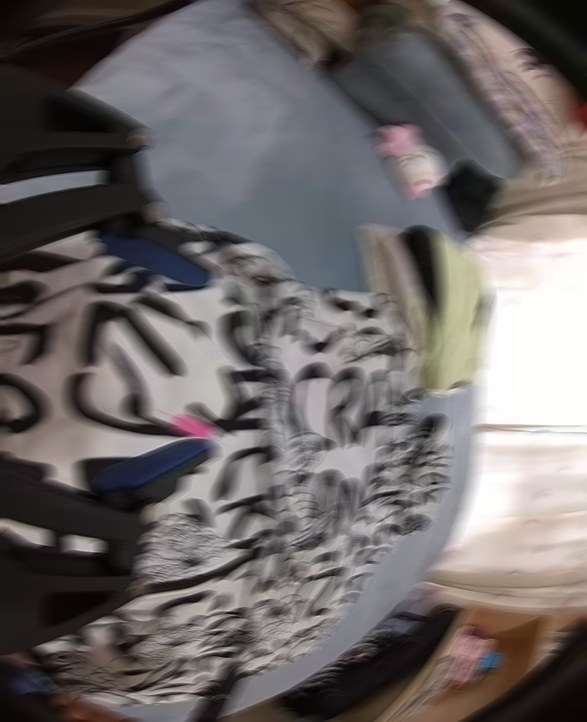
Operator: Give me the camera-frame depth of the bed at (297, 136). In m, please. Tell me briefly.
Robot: About 0.344 m from the camera.
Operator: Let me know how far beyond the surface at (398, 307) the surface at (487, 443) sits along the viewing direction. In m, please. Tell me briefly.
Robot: Roughly 0.597 m farther from the camera.
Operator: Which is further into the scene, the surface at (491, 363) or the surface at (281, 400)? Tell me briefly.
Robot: The surface at (491, 363) is the more distant one.
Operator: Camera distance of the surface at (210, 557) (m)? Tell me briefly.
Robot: It's about 0.213 m away.
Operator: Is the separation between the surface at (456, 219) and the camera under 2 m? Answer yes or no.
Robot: Yes.
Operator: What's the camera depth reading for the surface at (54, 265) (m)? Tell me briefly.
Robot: Its depth is about 0.133 m.
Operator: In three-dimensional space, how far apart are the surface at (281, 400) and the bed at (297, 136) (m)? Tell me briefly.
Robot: That's roughly 0.409 m.
